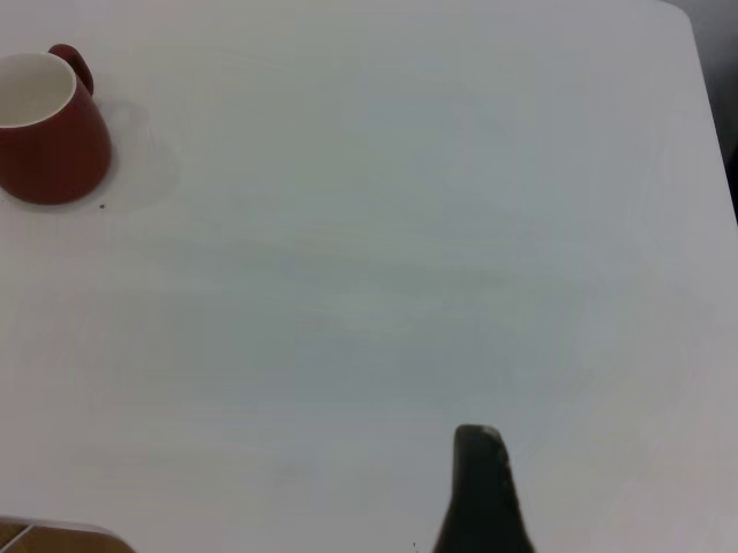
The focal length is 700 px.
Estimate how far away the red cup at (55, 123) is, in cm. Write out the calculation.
Physical span ≈ 12.4 cm
Edges: (55, 45), (55, 204)
Span in pixels = 204 − 45 = 159 px
Depth = focal length × physical span / span in pixels = 700 × 12.4 / 159 = 54.6 cm
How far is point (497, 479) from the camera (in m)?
0.104
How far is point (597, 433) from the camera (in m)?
0.484
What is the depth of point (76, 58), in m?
0.558
